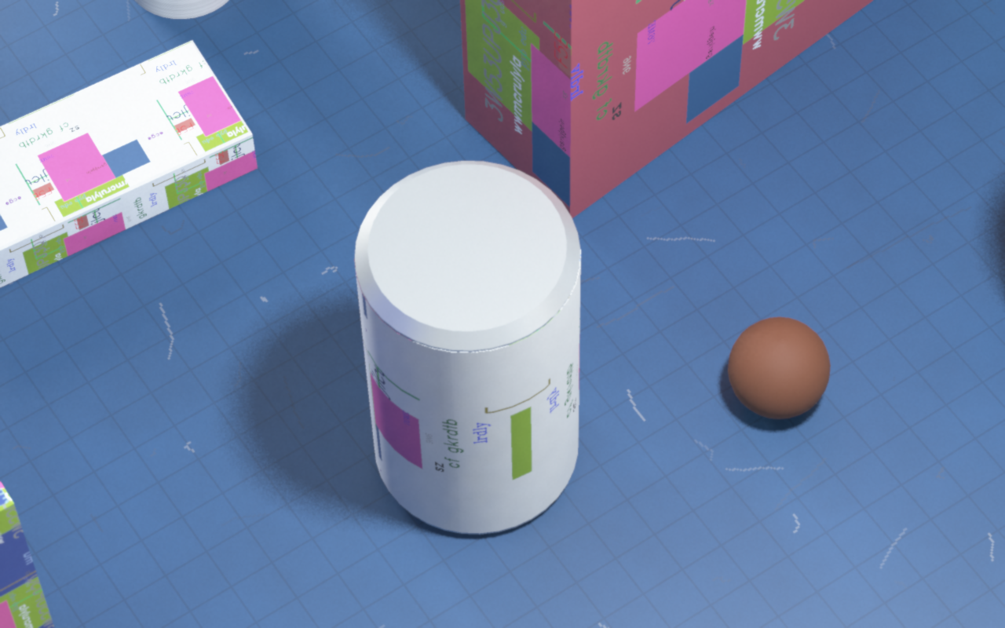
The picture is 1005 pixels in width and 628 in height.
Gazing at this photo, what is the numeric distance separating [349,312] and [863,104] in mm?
196

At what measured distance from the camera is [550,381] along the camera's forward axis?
0.899 m

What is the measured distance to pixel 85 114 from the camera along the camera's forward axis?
1028 millimetres

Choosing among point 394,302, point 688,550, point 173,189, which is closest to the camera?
point 394,302

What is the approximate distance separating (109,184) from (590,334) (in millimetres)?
169

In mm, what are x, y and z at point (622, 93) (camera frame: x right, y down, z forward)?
(39, -72, 990)

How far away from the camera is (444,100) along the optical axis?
1055 millimetres

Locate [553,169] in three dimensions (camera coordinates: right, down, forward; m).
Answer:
(0.017, -0.048, 1.013)

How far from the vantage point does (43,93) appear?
3.477 ft

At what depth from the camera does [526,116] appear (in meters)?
1.005

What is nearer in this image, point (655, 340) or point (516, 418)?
point (516, 418)

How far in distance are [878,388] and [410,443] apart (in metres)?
0.167

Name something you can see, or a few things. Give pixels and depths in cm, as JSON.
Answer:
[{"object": "can", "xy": [471, 344], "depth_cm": 86.4}]

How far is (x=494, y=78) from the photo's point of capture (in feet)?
3.306

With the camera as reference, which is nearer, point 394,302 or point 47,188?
point 394,302

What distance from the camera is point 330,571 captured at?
96.0 cm

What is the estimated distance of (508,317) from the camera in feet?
2.838

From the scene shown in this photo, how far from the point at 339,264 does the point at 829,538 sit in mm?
191
